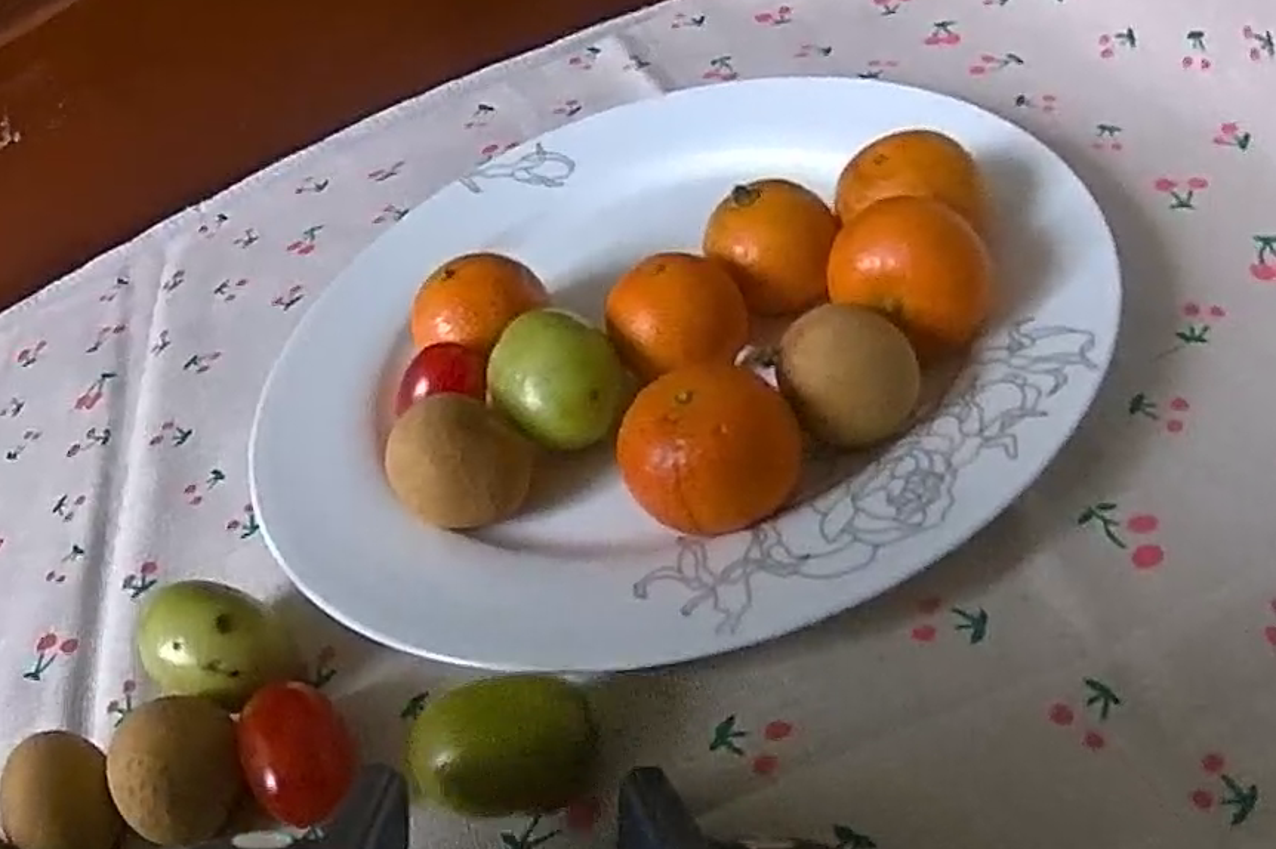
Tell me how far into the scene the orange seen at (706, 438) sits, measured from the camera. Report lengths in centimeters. 18.9 centimeters
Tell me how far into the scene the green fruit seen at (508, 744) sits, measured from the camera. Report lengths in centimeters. 17.4 centimeters
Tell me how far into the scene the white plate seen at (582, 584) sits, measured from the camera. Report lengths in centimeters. 20.0 centimeters
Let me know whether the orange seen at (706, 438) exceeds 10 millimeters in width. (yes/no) Yes
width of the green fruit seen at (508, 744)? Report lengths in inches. 1.2 inches
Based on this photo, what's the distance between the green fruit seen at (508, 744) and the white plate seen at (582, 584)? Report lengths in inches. 1.5 inches
